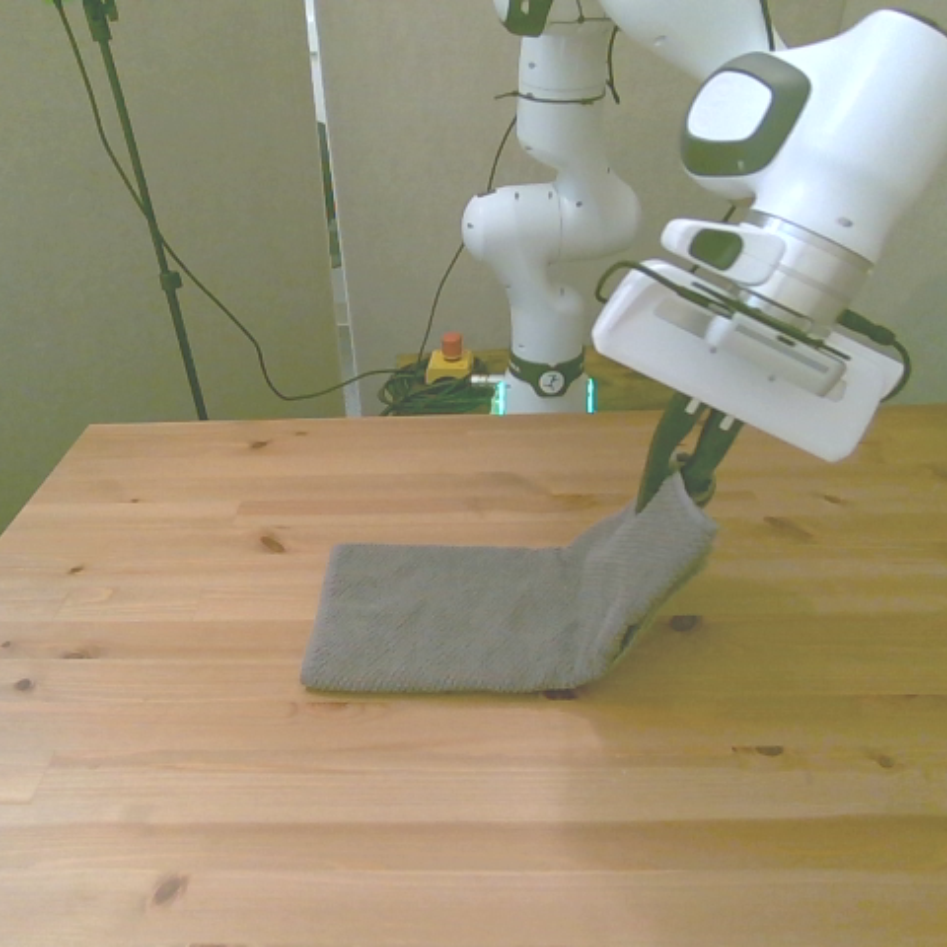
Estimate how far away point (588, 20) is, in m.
0.817
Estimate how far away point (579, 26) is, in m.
0.826
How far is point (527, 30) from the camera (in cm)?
82.9
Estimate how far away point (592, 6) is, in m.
0.800
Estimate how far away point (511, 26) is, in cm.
82.5
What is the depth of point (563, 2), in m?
0.794
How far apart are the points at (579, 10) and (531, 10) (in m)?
0.050
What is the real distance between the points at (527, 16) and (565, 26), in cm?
4.7
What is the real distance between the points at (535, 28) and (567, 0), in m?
0.044
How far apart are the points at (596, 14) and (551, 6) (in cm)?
5.1
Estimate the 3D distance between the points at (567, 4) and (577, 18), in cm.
2.1
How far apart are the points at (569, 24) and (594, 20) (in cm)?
2.7
